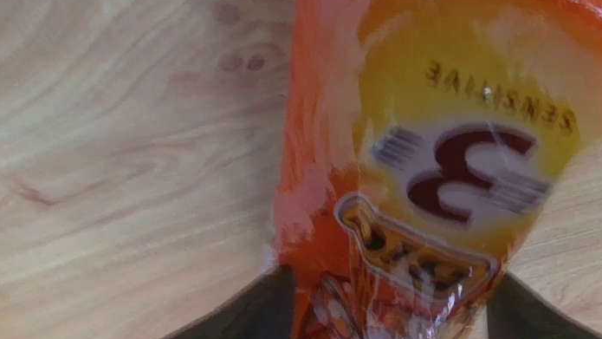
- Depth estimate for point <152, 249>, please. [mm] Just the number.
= 162
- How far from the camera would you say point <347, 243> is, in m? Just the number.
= 0.104
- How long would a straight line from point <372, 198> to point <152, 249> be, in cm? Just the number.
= 8.7
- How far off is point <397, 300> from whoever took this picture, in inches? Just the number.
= 4.1
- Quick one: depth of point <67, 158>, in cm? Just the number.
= 14.9
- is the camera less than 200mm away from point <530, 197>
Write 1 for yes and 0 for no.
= 1
